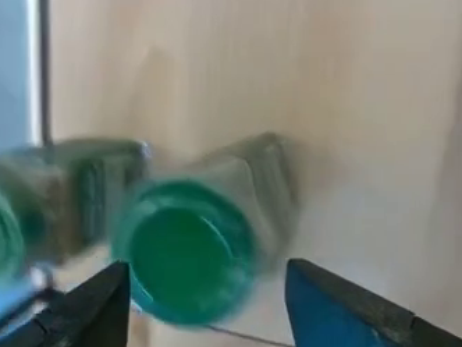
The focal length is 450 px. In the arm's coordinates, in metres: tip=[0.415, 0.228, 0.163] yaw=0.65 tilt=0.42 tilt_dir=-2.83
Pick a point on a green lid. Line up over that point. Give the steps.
Green lid: at (184, 243)
Spot straight below the gripper: (227, 258)
Gap right in the image ≈ -0.013 m
Gap up in the image ≈ 0.003 m
Image right, in the arm's axes = (cos(yaw), sin(yaw)) = (cos(0.65), sin(0.65)) = (0.796, 0.605)
Image up, in the arm's axes = (-sin(yaw), cos(yaw)) = (-0.605, 0.796)
Move = gap right × image right + gap up × image up = -0.013 × (0.796, 0.605) + 0.003 × (-0.605, 0.796) = (-0.012, -0.005) m
Goal = tip + move = (0.415, 0.228) + (-0.012, -0.005) = (0.403, 0.223) m
Distance to move = √((-0.012)² + (-0.005)²) = 0.013 m
Already lined up (within 0.02 m)? 0.013 < 0.02, so yes
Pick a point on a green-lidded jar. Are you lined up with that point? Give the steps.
Green-lidded jar: at (20, 209)
Spot straight below the gripper: (227, 258)
Gap right in the image ≈ -0.068 m
Gap up in the image ≈ 0.009 m
Image right, in the arm's axes = (cos(yaw), sin(yaw)) = (cos(0.65), sin(0.65)) = (0.796, 0.605)
Image up, in the arm's axes = (-sin(yaw), cos(yaw)) = (-0.605, 0.796)
Move = gap right × image right + gap up × image up = -0.068 × (0.796, 0.605) + 0.009 × (-0.605, 0.796) = (-0.060, -0.034) m
Goal = tip + move = (0.415, 0.228) + (-0.060, -0.034) = (0.355, 0.194) m
Distance to move = √((-0.060)² + (-0.034)²) = 0.069 m
Lined up (within 0.02 m)? 0.069 ≥ 0.02, so no
